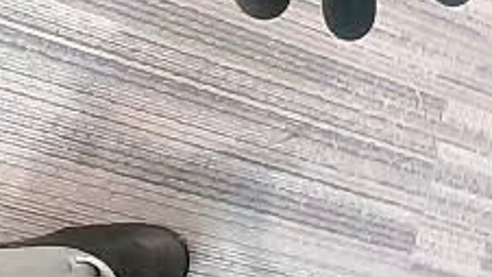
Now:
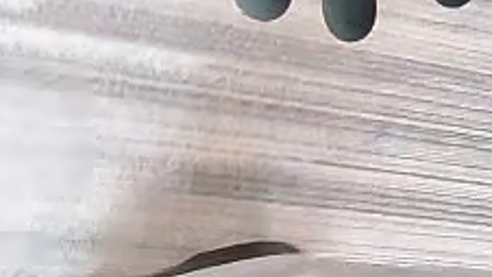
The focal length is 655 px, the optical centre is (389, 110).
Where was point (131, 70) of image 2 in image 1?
[42, 24]
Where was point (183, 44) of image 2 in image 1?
[103, 7]
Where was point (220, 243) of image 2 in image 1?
[98, 219]
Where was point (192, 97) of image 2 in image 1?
[100, 62]
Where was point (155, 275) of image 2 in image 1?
[24, 240]
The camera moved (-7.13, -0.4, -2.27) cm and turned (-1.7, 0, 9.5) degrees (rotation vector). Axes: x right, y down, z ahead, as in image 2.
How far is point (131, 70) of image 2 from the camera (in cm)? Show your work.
Same point in image 1: (42, 24)
Lens distortion: small
Corrected for the turn = (42, 24) rotated by (1.7, 0, -9.5) degrees = (30, 63)
Parallax in x = 30 − 131 = -101 px
Pixels from centre = 30 − 389 = -359 px
Depth = (focal length × move right − pixels from centre × move ahead) ÷ parallax = (655 × (-7.13) − (-359) × (-2.27)) ÷ (-101) = (-4670.15 − 814.93) ÷ (-101) = -5485.08 ÷ (-101) = 54.3 cm
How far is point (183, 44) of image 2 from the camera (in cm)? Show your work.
Same point in image 1: (103, 7)
Lens distortion: small
Corrected for the turn = (103, 7) rotated by (1.7, 0, -9.5) degrees = (87, 36)
Parallax in x = 87 − 183 = -96 px
Pixels from centre = 87 − 389 = -302 px
Depth = (focal length × move right − pixels from centre × move ahead) ÷ parallax = (655 × (-7.13) − (-302) × (-2.27)) ÷ (-96) = (-4670.15 − 685.54) ÷ (-96) = -5355.69 ÷ (-96) = 55.8 cm
